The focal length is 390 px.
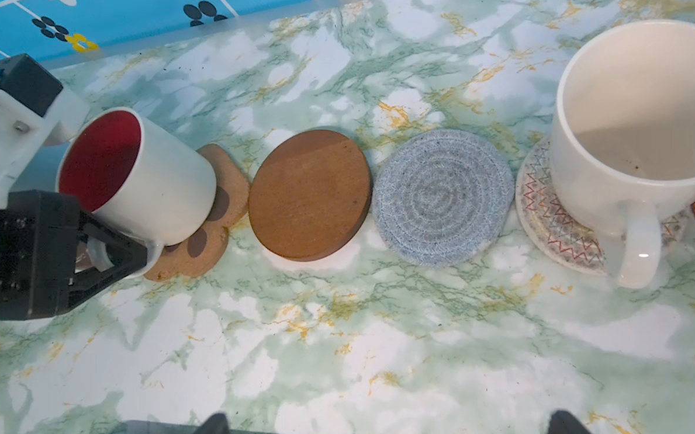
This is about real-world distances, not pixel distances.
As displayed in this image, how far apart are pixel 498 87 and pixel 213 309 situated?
296 millimetres

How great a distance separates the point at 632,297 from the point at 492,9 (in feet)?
0.842

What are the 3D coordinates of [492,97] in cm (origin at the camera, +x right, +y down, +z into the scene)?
(12.3, -9.4, 31.8)

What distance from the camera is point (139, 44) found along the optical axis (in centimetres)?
51.4

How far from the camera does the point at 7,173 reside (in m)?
0.260

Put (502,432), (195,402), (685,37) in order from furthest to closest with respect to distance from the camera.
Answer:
(195,402) → (502,432) → (685,37)

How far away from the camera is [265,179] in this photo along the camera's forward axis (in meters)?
0.354

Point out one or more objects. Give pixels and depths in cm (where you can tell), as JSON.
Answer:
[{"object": "grey woven round coaster", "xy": [442, 196], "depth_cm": 29.6}, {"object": "cream-white mug", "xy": [658, 129]}, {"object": "marble-pattern worktop", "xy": [342, 342], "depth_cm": 29.1}, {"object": "dark brown round wooden coaster", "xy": [310, 193], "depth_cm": 33.2}]

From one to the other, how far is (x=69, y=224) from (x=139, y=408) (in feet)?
0.526

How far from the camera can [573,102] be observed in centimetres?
20.2

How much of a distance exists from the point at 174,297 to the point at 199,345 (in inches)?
2.04

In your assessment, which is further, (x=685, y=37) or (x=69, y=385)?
(x=69, y=385)

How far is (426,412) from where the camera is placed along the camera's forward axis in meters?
0.256

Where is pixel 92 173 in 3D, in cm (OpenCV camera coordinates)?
(-20.4, -3.4, 33.5)

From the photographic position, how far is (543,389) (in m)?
0.238

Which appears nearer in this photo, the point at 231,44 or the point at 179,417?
the point at 179,417

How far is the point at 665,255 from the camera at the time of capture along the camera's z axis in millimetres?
233

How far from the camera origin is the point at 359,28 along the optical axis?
0.394 m
